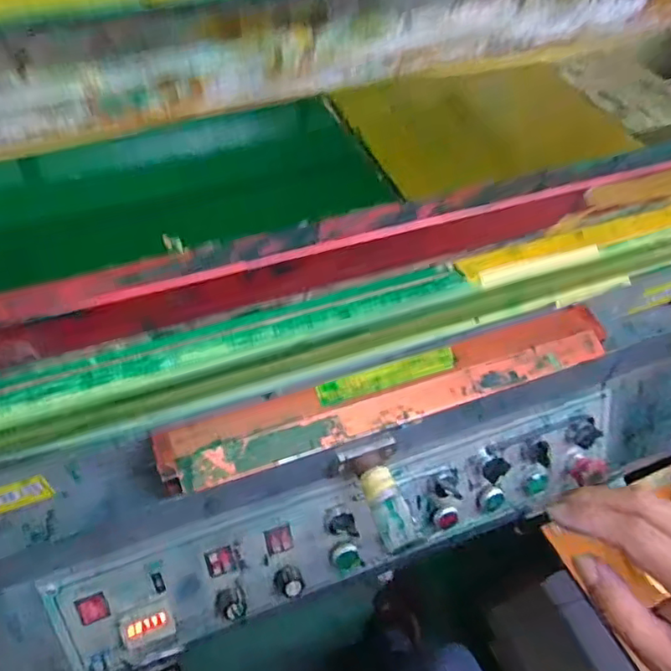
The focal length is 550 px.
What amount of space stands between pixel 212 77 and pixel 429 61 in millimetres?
71

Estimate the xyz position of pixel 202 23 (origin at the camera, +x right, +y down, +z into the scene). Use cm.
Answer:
(-3.5, -8.0, 13.7)

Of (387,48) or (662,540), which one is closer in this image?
(387,48)

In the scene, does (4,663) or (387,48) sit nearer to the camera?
(387,48)

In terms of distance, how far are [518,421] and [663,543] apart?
302 mm

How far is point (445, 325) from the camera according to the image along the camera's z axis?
19.71 inches

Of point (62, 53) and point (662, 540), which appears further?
point (662, 540)

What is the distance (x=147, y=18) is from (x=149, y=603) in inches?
19.88

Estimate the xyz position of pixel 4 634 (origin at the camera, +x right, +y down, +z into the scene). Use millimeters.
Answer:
(-289, 259, 453)

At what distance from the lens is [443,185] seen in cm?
70.8

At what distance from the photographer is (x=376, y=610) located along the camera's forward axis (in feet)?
3.967

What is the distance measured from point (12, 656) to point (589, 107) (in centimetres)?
87.7

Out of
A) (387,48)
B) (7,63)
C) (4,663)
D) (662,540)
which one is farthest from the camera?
(4,663)

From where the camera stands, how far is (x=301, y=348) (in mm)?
463

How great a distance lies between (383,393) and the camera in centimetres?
44.8

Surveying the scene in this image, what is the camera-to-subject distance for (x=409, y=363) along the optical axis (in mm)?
462

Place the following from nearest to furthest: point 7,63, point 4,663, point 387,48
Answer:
point 7,63 < point 387,48 < point 4,663

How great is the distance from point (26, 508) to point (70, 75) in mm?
381

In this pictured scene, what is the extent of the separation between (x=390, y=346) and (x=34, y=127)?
380 millimetres

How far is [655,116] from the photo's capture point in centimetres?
73.7

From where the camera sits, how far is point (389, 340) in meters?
0.490

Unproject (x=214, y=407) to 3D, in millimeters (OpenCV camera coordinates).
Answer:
(-98, 56, 426)

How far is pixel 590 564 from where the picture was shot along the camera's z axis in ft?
1.078
